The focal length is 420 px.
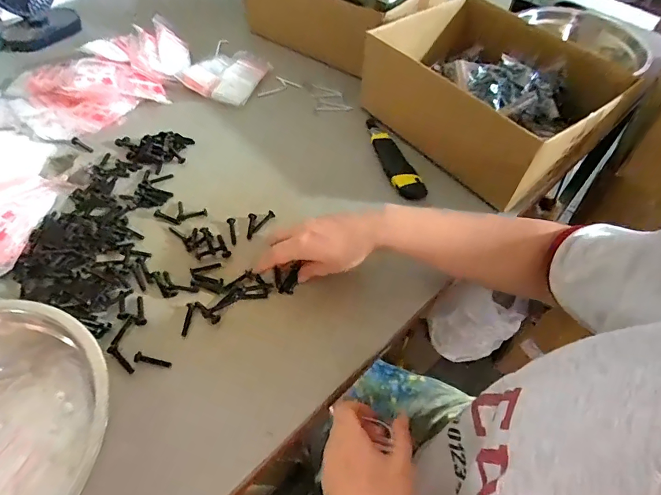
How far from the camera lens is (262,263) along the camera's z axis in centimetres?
50.6

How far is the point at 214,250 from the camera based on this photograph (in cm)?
52.9

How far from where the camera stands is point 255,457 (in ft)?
1.512

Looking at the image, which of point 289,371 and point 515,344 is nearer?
point 289,371

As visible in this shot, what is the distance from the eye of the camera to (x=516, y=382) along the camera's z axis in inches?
13.35

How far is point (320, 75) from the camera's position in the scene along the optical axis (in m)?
0.800

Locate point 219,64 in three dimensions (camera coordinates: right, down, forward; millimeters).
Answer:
(-199, -331, 757)

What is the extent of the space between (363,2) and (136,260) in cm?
52.3

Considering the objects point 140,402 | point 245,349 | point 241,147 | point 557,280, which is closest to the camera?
point 557,280

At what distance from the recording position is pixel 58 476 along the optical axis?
381mm

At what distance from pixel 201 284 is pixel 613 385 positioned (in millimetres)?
415

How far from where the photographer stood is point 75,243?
0.519 meters

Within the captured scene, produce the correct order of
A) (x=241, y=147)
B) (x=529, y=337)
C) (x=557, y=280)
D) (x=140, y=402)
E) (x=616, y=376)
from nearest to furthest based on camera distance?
1. (x=616, y=376)
2. (x=557, y=280)
3. (x=140, y=402)
4. (x=241, y=147)
5. (x=529, y=337)

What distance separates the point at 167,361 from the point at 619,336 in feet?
1.364

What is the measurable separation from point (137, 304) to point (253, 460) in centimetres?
21.7

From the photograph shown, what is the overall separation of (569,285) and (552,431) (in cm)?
13.5

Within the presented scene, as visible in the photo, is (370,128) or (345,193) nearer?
(345,193)

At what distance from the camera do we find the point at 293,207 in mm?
567

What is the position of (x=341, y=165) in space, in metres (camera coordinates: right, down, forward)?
(0.017, -0.123, 0.626)

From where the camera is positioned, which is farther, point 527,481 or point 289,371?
point 289,371

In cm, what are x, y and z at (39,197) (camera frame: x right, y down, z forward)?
(-39.3, -6.8, 57.6)

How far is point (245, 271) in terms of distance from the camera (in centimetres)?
50.8

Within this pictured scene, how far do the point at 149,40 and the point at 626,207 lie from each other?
85.8 centimetres
